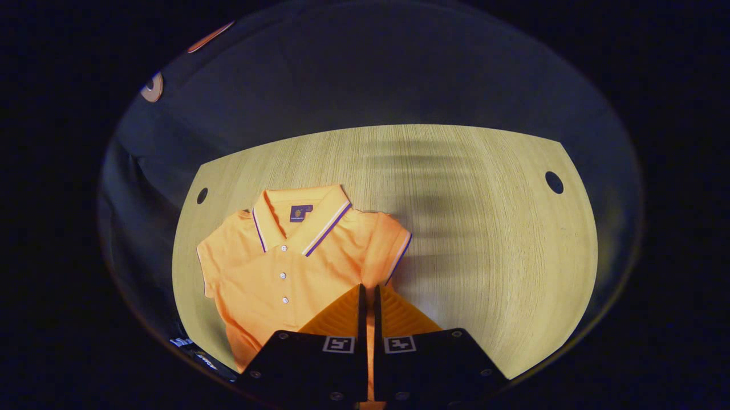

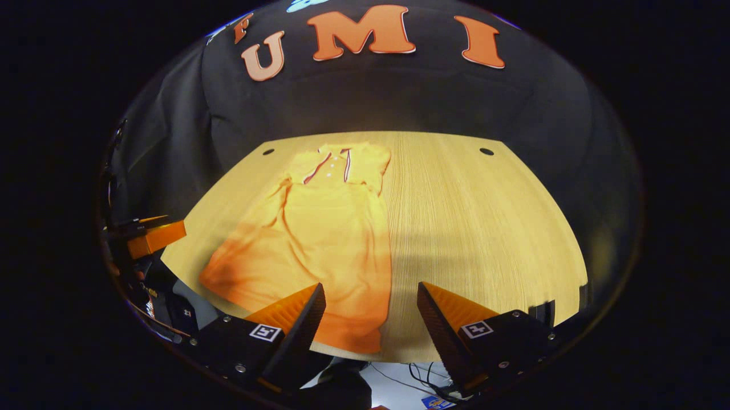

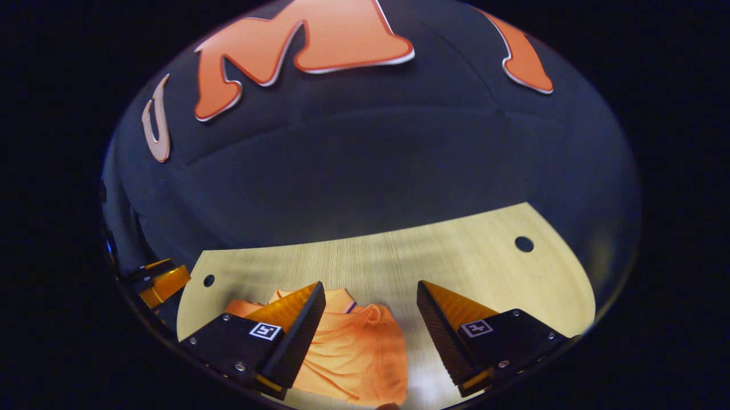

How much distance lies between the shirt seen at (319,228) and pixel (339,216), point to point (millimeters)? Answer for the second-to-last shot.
Approximately 36 mm

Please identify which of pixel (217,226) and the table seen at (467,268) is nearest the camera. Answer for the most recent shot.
The table seen at (467,268)

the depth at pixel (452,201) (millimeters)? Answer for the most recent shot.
Approximately 358 mm

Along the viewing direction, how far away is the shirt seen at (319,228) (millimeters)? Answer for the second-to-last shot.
Approximately 256 mm

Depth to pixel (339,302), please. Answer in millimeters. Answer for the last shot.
Approximately 300 mm

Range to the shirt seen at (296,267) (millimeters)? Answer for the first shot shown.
Approximately 242 mm

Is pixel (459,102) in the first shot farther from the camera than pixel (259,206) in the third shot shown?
No

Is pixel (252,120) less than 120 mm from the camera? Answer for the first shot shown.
No

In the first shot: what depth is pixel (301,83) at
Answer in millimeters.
Approximately 205 mm

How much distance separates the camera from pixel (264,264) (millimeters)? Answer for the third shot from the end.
Approximately 250 mm

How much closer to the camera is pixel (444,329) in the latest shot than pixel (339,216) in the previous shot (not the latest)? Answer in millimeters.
198 mm

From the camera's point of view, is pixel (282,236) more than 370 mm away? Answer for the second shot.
No

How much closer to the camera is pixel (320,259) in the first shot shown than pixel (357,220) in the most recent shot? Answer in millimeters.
141 mm

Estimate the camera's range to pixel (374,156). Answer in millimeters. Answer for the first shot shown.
Approximately 298 mm

